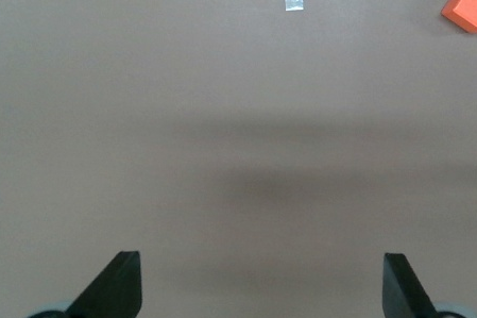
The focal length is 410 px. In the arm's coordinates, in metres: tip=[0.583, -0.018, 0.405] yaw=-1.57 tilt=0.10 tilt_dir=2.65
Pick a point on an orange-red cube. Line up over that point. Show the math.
Orange-red cube: at (475, 3)
Where the gripper would land: (296, 98)
Gap right in the image ≈ 0.219 m
Gap up in the image ≈ 0.122 m
Image right, in the arm's axes = (cos(yaw), sin(yaw)) = (cos(-1.57), sin(-1.57)) = (0.001, -1.000)
Image up, in the arm's axes = (-sin(yaw), cos(yaw)) = (1.000, 0.001)
Move = gap right × image right + gap up × image up = 0.219 × (0.001, -1.000) + 0.122 × (1.000, 0.001) = (0.122, -0.219) m
Goal = tip + move = (0.583, -0.018) + (0.122, -0.219) = (0.705, -0.237) m
Length of the move = √(0.122² + (-0.219)²) = 0.251 m
Already lined up (within 0.02 m)? 0.251 ≥ 0.02, so no
